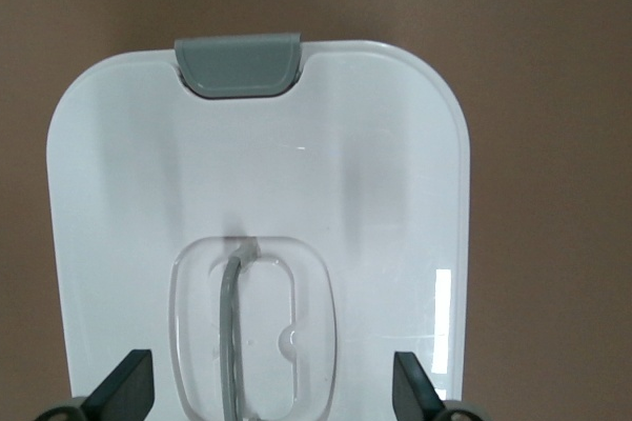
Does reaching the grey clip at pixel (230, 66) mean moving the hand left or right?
left
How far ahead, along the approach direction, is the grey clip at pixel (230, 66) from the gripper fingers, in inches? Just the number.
2
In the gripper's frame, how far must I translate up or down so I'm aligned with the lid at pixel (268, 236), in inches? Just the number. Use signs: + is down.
-2
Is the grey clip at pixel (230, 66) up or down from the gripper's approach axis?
up
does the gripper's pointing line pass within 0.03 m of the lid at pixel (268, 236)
No.
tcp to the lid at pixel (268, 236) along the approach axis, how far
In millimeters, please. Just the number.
66
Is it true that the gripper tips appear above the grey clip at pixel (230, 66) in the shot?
No.
